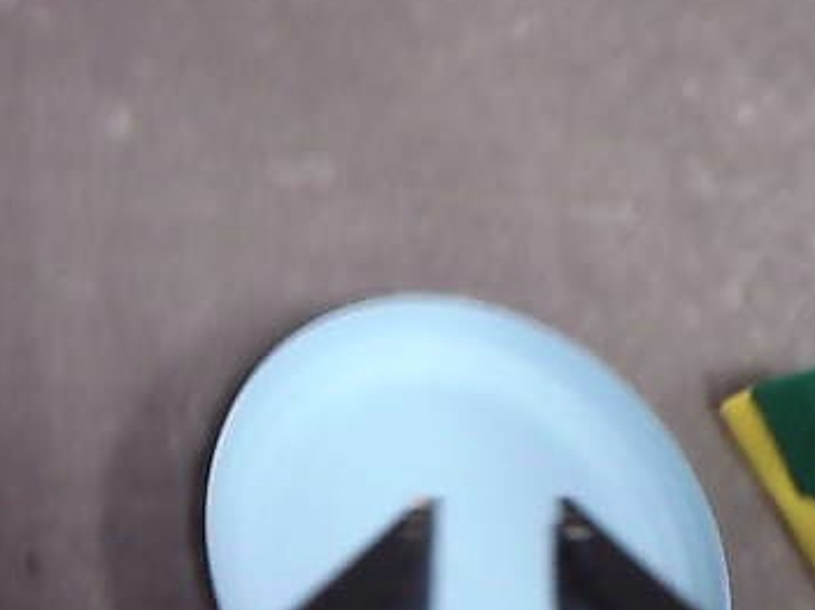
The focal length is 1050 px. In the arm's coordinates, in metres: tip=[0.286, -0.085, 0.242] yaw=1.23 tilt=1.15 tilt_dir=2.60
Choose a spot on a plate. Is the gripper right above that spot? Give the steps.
Plate: pixel (434, 415)
Where the gripper would land: below the picture
Gap right in the picture ~ 0.067 m
Gap up in the picture ~ 0.193 m
Picture right, in the arm's axes = (cos(yaw), sin(yaw)) = (cos(1.23), sin(1.23)) = (0.334, 0.942)
Picture up, in the arm's axes = (-sin(yaw), cos(yaw)) = (-0.942, 0.334)
Move = gap right * picture right + gap up * picture up = 0.067 * (0.334, 0.942) + 0.193 * (-0.942, 0.334) = (-0.159, 0.128) m
New position = tip + move = (0.286, -0.085) + (-0.159, 0.128) = (0.127, 0.043) m
Length of the move = sqrt((-0.159)**2 + 0.128**2) = 0.204 m
Lined up (within 0.02 m)? 0.204 >= 0.02, so no
